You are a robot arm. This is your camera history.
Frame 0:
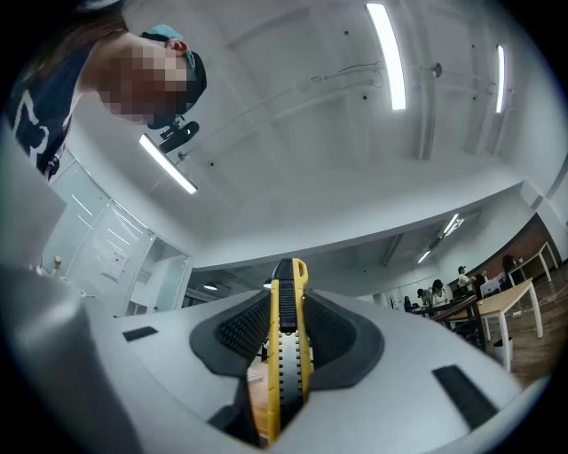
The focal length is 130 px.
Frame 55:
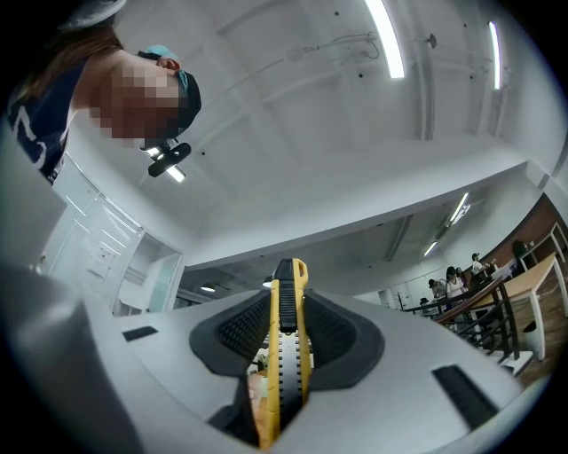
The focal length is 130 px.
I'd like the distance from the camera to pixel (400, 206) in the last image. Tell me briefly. Around 125 cm.
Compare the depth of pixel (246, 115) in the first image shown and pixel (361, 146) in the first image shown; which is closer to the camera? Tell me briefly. I'd say pixel (246, 115) in the first image shown.
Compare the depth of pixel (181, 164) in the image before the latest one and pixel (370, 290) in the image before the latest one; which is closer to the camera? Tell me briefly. Going with pixel (181, 164) in the image before the latest one.
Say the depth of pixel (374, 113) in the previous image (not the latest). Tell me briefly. It's 161 cm away.
